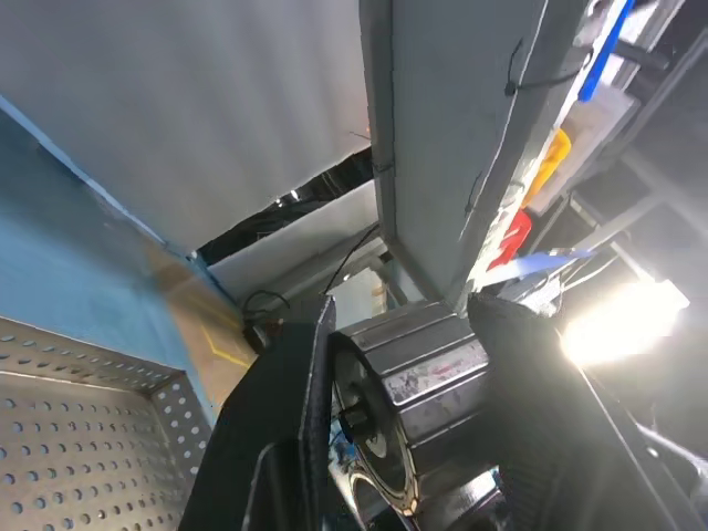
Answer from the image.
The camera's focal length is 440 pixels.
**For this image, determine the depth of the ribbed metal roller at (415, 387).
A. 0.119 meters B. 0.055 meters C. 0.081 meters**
C. 0.081 meters

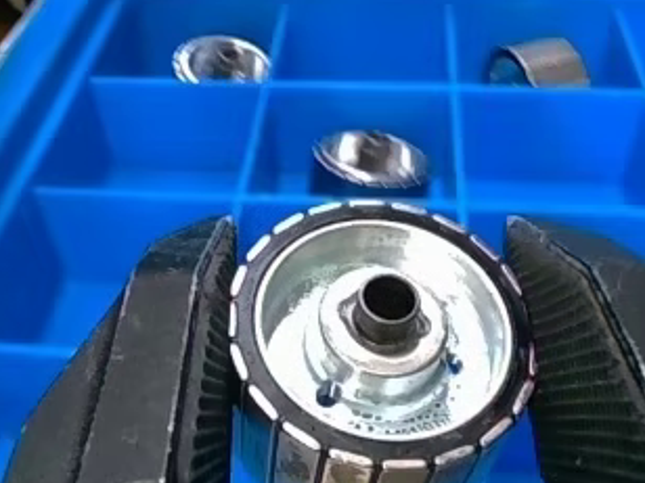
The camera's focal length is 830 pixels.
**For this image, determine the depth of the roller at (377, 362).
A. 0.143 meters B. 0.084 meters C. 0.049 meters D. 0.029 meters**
B. 0.084 meters

